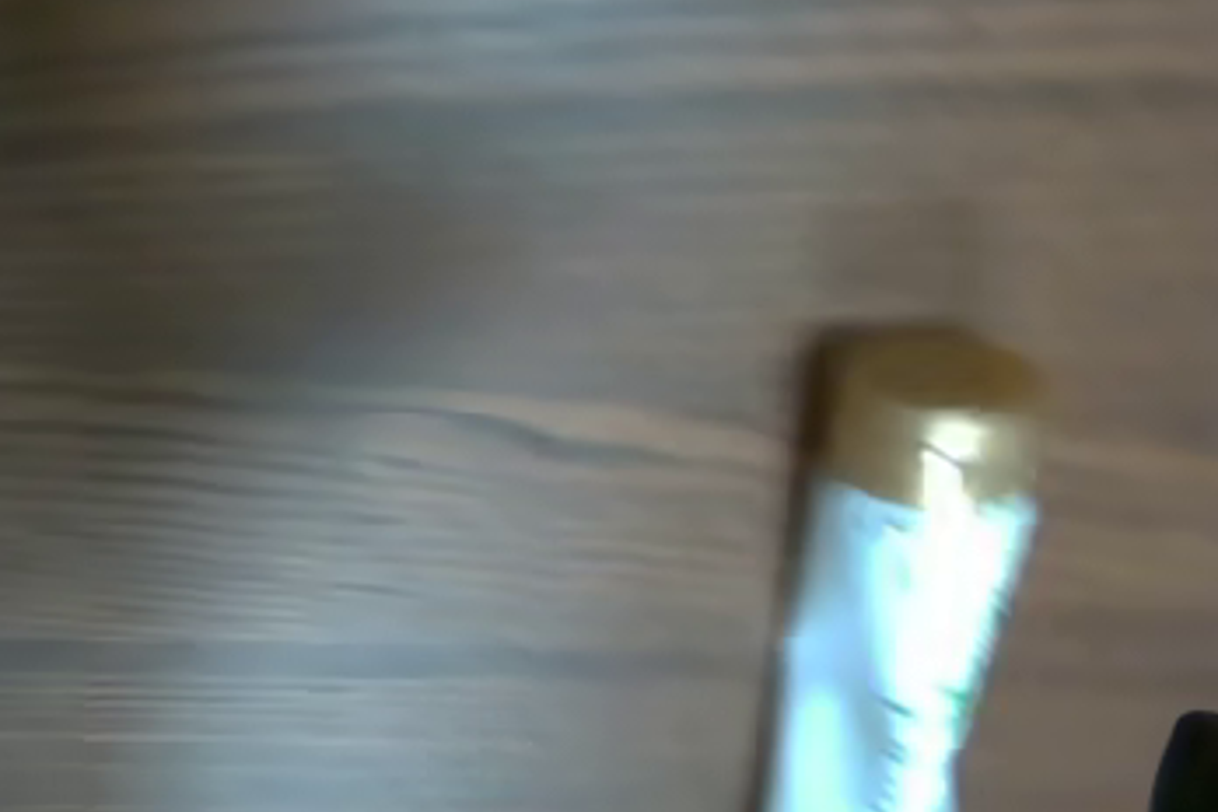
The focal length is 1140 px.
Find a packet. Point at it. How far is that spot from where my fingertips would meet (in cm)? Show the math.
Where the fingertips would meet: at (527, 777), depth ~ 9.5 cm
Packet: at (918, 512), depth ~ 26.0 cm
Forward = object depth - fingertip depth = 26.0 - 9.5 = 16.5 cm
Right of the fingertips ~ 8.8 cm
Down from the fingertips ~ -0.2 cm
Distance = sqrt(forward**2 + right**2 + down**2) = sqrt(16.5**2 + 8.8**2 + (-0.2)**2) = 18.7 cm
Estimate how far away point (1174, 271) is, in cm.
30.1
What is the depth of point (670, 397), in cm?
28.8
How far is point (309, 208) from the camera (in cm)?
25.6
